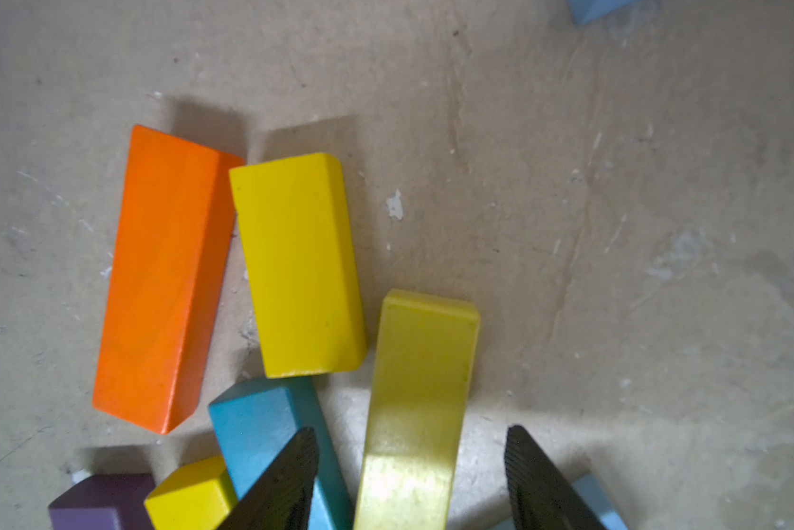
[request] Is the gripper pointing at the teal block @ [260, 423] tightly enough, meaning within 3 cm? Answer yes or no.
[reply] no
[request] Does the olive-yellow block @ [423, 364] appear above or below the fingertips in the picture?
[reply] In the picture, the olive-yellow block @ [423, 364] is above the fingertips.
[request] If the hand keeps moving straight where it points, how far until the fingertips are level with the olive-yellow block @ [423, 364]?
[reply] Roughly 1 cm ahead of the tips.
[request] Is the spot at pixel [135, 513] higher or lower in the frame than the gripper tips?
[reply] The spot at pixel [135, 513] is lower in the frame.
